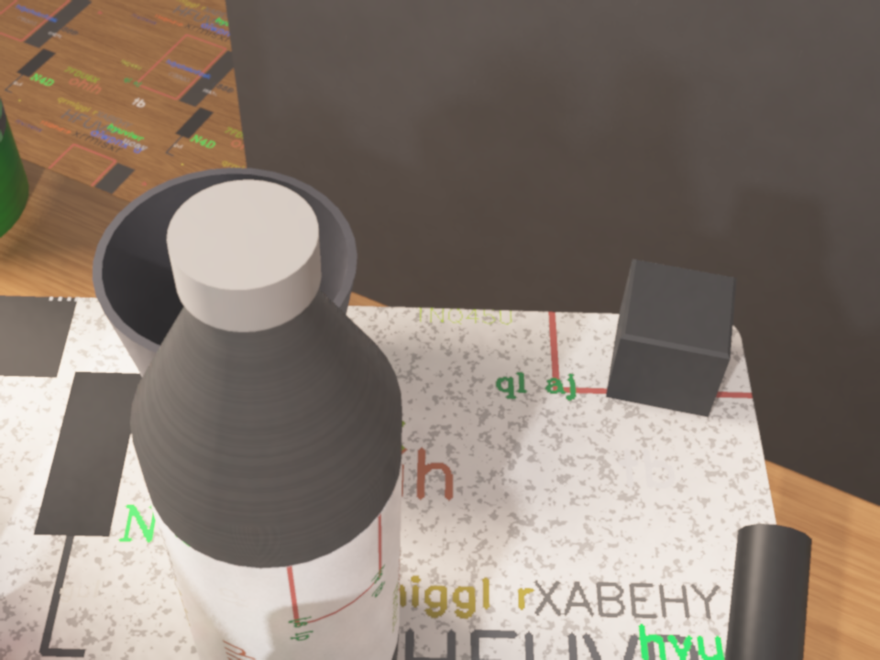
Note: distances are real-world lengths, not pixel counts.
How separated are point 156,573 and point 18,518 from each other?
0.183 ft

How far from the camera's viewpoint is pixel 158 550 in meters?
0.41

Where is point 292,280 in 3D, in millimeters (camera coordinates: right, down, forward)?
(-29, -10, 230)

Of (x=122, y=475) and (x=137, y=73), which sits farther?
(x=137, y=73)

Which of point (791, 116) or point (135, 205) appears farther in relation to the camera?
point (791, 116)

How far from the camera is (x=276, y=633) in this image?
0.31 m

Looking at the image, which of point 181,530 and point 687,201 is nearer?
point 181,530

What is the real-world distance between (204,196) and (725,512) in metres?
0.26

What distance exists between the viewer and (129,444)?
0.44 metres

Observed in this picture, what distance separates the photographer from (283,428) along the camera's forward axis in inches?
9.94

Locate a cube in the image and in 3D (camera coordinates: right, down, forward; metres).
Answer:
[672, 338], at (0.085, 0.003, 0.428)

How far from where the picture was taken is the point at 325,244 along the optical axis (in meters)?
0.42

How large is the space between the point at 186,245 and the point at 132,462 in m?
0.22

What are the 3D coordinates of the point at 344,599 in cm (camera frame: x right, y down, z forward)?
(-2.5, 7.0, 30.4)

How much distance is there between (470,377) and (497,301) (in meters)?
0.54

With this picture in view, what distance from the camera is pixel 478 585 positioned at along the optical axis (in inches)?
16.09

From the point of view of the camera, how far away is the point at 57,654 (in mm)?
388

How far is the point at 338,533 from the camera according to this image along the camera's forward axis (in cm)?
27.6
